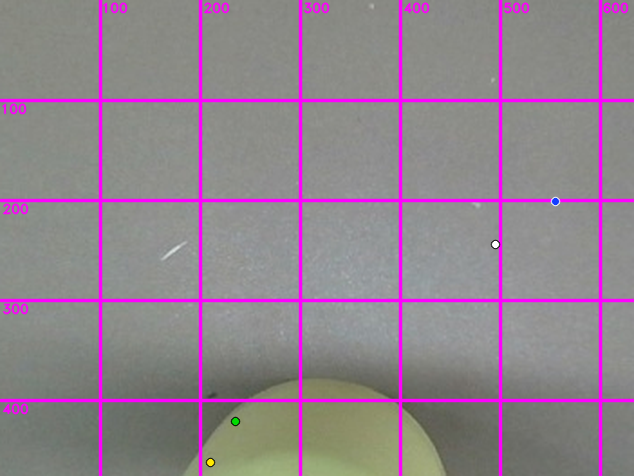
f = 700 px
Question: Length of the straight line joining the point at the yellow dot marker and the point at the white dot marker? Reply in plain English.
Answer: My estimate is 11.0 centimeters.

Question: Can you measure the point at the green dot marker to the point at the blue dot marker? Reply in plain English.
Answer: It comes to 11.4 centimeters.

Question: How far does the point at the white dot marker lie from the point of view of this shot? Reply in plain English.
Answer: I'd estimate 20.6 centimeters.

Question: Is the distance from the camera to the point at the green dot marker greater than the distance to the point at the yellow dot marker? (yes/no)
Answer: yes

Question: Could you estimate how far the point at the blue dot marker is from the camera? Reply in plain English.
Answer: Around 20.6 centimeters.

